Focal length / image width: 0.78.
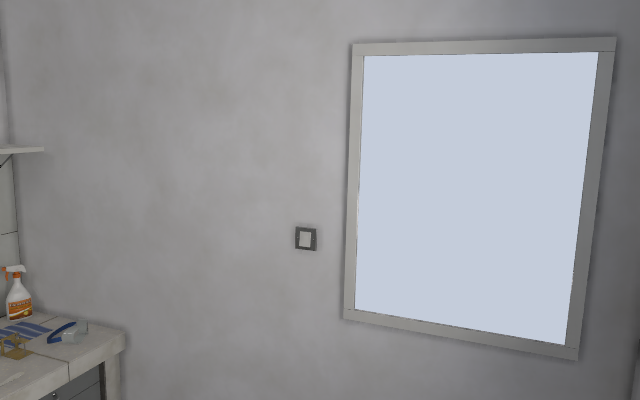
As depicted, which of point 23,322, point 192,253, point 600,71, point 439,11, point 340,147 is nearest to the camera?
point 600,71

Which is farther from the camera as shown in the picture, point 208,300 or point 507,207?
point 208,300

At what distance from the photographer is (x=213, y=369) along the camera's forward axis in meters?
2.15

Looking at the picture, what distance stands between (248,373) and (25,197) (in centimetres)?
137.3

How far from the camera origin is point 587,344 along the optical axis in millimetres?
1579

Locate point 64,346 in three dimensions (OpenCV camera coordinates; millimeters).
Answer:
(-1089, 624, 2143)

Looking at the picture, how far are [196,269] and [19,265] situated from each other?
937 millimetres

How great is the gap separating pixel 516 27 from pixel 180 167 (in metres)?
1.34

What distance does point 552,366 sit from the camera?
1.63 m

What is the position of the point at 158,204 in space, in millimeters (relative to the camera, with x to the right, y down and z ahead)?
(-681, 19, 2121)

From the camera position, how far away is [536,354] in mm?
1642

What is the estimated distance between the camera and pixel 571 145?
150.8cm

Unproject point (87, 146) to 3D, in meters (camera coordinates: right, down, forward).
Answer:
(-1.025, -0.236, 2.217)

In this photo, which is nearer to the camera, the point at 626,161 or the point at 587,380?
the point at 626,161

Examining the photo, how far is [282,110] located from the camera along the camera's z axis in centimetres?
184.4

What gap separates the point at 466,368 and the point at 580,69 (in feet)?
3.38

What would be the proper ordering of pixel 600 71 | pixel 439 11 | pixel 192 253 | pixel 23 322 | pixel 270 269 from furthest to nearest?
pixel 23 322 > pixel 192 253 > pixel 270 269 > pixel 439 11 > pixel 600 71

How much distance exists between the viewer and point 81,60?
7.074 ft

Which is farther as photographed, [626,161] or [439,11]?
[439,11]

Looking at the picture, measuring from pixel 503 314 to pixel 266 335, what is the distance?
2.990 ft

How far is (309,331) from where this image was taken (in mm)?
1943

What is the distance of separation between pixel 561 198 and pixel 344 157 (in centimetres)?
71.2

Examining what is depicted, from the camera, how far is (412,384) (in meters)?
1.82
